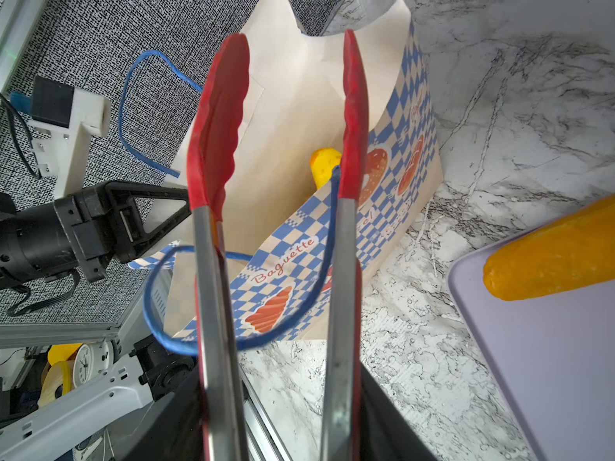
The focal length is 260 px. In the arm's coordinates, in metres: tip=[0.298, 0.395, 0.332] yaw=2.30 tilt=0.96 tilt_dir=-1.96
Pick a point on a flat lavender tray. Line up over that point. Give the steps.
Flat lavender tray: at (586, 365)
Going straight down, the gripper lands at: (278, 375)
Error right in the picture ~ 0.160 m
Error up in the picture ~ -0.017 m (measured in the arm's xy plane; from this camera angle, the point appears above the landing spot)
Picture right, in the arm's axes = (cos(yaw), sin(yaw)) = (cos(2.30), sin(2.30)) = (-0.666, 0.746)
Picture up, in the arm's axes = (-sin(yaw), cos(yaw)) = (-0.746, -0.666)
Move = error right * picture right + error up * picture up = 0.160 * (-0.666, 0.746) + (-0.017) * (-0.746, -0.666) = (-0.094, 0.131) m
New position = tip + move = (0.298, 0.395) + (-0.094, 0.131) = (0.204, 0.526) m
Distance to move = sqrt((-0.094)**2 + 0.131**2) = 0.161 m
Lined up before moving (within 0.02 m)? 0.161 >= 0.02, so no
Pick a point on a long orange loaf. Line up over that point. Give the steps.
Long orange loaf: at (574, 251)
Going straight down, the gripper lands at: (278, 375)
Error right in the picture ~ 0.165 m
Error up in the picture ~ 0.077 m
Picture right, in the arm's axes = (cos(yaw), sin(yaw)) = (cos(2.30), sin(2.30)) = (-0.666, 0.746)
Picture up, in the arm's axes = (-sin(yaw), cos(yaw)) = (-0.746, -0.666)
Move = error right * picture right + error up * picture up = 0.165 * (-0.666, 0.746) + 0.077 * (-0.746, -0.666) = (-0.167, 0.072) m
New position = tip + move = (0.298, 0.395) + (-0.167, 0.072) = (0.131, 0.467) m
Distance to move = sqrt((-0.167)**2 + 0.072**2) = 0.182 m
Lined up before moving (within 0.02 m)? 0.182 >= 0.02, so no
